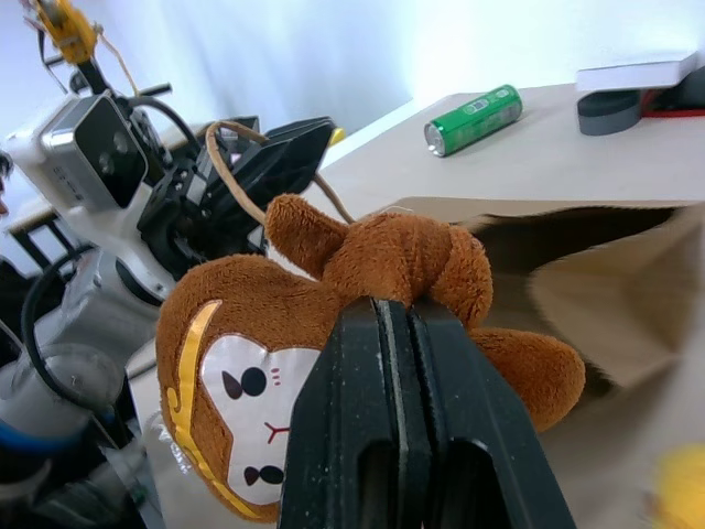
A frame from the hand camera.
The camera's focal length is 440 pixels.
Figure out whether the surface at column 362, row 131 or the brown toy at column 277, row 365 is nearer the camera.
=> The brown toy at column 277, row 365 is closest.
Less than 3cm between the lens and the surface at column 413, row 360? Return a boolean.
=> False
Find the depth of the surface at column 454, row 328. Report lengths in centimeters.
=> 7.8cm.
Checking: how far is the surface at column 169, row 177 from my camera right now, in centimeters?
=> I'd estimate 20.9cm.
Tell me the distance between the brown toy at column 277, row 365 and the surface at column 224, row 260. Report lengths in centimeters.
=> About 3.2cm, straight-line.
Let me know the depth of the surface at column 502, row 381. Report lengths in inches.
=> 2.6in, roughly.
